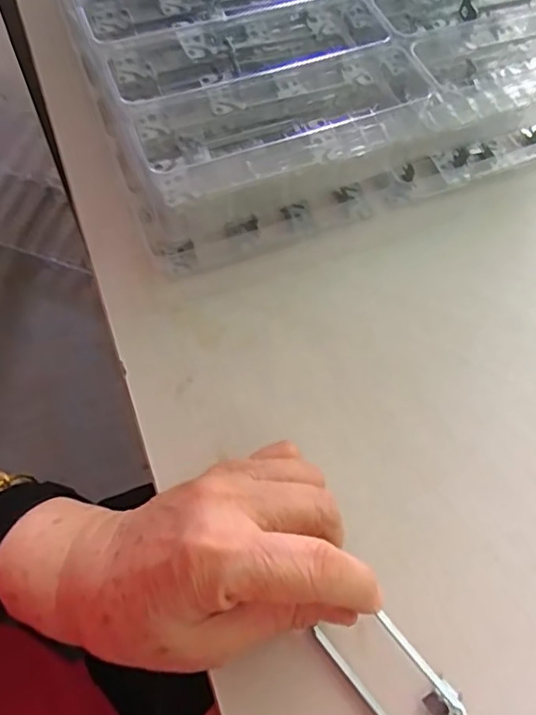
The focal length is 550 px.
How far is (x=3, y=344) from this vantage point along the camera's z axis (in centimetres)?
116.7

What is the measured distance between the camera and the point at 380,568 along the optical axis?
28.8 cm

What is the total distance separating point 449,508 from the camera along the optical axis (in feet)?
0.991

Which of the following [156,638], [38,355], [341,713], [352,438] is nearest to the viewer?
[156,638]

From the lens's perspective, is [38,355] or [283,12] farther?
[38,355]

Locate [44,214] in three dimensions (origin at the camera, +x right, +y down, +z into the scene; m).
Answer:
(-0.497, -0.325, 1.259)

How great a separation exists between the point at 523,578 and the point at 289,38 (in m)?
0.352

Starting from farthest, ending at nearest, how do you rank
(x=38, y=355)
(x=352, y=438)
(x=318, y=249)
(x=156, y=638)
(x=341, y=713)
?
(x=38, y=355)
(x=318, y=249)
(x=352, y=438)
(x=341, y=713)
(x=156, y=638)

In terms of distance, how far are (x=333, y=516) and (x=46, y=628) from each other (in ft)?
0.443

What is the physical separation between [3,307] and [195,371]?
101.9 cm

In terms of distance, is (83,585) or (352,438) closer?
(83,585)

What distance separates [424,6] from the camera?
1.145 ft

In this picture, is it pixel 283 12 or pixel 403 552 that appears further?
pixel 283 12

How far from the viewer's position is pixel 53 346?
113.9cm

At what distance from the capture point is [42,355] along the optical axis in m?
1.137

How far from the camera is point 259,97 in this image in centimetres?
31.4

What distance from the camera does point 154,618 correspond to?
23.5cm

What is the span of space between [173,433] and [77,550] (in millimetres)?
77

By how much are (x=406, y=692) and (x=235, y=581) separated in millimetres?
112

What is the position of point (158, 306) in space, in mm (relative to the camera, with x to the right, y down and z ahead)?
(-68, -33, 351)

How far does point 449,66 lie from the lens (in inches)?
13.46

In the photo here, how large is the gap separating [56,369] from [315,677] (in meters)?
0.951

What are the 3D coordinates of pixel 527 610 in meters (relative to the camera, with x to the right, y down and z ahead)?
(0.133, 0.128, 0.281)
